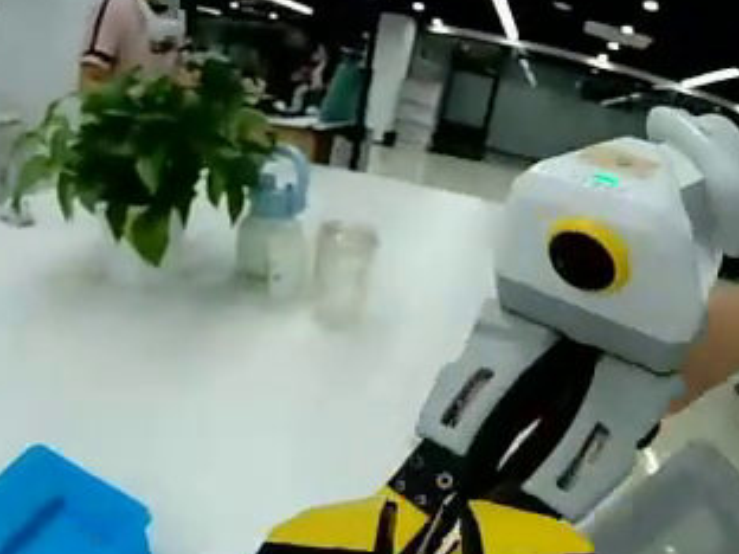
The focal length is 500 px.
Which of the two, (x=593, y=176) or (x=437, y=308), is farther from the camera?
(x=437, y=308)

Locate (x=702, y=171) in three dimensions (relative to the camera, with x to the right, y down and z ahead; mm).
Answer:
(97, -31, 122)

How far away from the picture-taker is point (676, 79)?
4.50 m

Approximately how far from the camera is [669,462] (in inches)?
12.03

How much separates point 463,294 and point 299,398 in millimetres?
420

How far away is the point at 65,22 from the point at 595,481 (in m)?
2.98

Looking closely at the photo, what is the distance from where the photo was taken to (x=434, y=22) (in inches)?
202.74

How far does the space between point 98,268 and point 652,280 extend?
781mm

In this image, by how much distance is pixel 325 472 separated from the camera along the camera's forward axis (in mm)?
432

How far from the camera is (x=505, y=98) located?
5.19 metres

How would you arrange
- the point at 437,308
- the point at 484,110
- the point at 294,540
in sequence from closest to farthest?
the point at 294,540 < the point at 437,308 < the point at 484,110

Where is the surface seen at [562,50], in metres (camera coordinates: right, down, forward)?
(2.055, -2.472, 4.781)

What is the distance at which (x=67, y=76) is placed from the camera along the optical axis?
2241 millimetres

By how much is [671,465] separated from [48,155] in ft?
2.46

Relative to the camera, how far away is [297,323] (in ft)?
2.22

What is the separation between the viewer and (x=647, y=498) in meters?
0.31

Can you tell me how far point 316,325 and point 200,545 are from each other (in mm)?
380

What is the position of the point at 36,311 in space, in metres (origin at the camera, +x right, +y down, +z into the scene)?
(-0.449, 0.050, 0.567)

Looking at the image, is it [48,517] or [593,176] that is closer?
[593,176]

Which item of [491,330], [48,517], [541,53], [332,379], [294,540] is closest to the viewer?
[294,540]

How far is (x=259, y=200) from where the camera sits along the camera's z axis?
75.1 centimetres

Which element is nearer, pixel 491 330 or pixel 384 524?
pixel 384 524

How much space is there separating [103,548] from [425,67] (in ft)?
19.03
